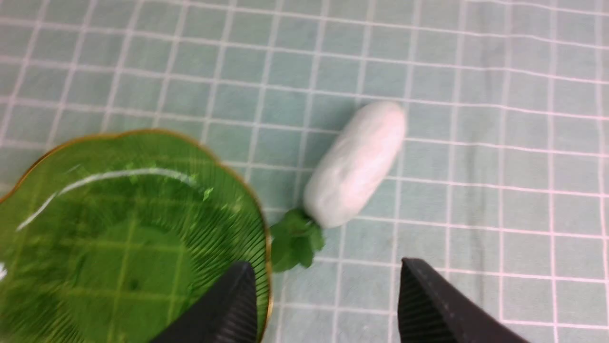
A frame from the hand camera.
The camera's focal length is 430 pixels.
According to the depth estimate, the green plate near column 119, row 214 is 36.8 cm from the camera.
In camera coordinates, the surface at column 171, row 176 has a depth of 37.5 cm.
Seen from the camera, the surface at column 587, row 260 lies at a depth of 38.5 cm.
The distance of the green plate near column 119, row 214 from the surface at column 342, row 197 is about 19.1 cm.
